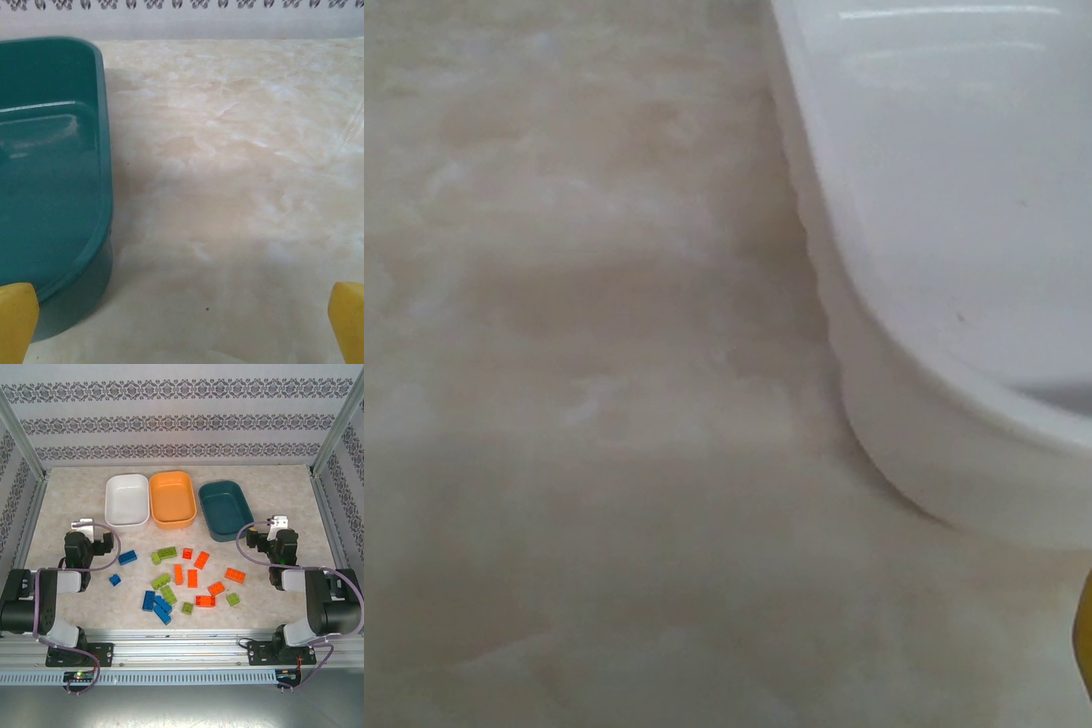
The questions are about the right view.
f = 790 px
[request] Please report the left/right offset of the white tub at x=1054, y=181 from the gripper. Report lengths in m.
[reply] Right 0.118 m
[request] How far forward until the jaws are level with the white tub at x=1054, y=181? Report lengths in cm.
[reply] Approximately 17.6 cm
